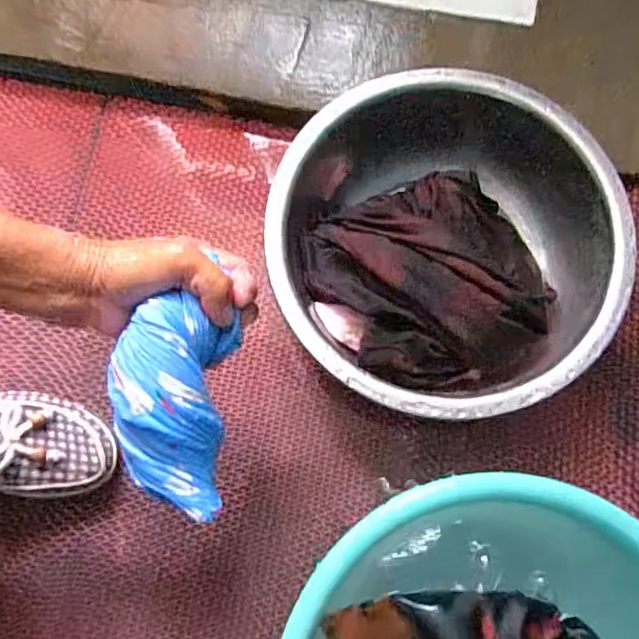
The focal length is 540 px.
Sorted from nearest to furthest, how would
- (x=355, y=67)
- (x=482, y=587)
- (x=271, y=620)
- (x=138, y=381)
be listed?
(x=138, y=381), (x=482, y=587), (x=271, y=620), (x=355, y=67)

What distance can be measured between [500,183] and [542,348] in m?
0.185

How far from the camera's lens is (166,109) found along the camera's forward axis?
61.7 cm

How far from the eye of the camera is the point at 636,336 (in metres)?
0.539

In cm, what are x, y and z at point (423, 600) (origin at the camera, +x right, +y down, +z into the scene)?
(7.4, 19.9, 37.4)

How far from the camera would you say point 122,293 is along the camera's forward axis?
35.5 centimetres

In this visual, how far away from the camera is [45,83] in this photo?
2.067 ft

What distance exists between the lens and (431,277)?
460 millimetres

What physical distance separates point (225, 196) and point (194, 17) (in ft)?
0.637

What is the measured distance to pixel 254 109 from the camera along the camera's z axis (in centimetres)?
59.8

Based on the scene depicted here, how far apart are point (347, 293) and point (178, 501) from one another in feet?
0.760

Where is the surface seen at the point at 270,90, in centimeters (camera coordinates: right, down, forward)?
(-5.0, -24.3, 59.0)

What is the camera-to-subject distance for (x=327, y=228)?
1.725 feet

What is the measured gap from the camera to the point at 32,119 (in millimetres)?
646

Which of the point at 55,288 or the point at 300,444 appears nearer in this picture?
the point at 55,288

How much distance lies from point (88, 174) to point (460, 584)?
1.850 ft

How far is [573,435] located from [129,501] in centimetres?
44.4

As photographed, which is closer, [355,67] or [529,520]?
[529,520]

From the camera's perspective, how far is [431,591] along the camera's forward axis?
0.378 metres

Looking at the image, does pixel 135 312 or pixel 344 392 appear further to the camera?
pixel 344 392

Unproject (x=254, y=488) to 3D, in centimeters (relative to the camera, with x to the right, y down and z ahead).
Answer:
(-6.3, 16.5, 52.9)

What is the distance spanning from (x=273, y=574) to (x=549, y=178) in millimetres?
476

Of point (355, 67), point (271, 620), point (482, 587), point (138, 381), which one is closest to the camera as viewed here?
point (138, 381)
